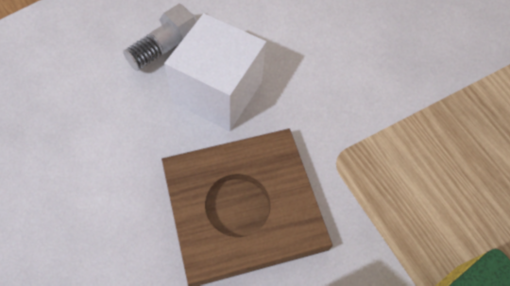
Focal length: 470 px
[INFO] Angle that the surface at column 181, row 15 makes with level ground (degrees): 0°
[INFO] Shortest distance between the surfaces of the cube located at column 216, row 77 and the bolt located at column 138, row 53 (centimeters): 0.6 centimeters
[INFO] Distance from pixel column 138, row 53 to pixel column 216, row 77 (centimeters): 6.2 centimeters
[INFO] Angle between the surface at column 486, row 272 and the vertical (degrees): 90°
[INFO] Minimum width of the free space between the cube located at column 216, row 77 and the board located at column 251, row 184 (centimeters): 1.2 centimeters
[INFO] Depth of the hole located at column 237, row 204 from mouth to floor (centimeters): 0.8 centimeters
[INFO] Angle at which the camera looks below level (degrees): 64°
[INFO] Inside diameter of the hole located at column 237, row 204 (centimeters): 3.4 centimeters
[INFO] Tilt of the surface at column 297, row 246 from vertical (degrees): 90°
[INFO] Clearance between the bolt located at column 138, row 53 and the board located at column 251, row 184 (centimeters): 6.1 centimeters
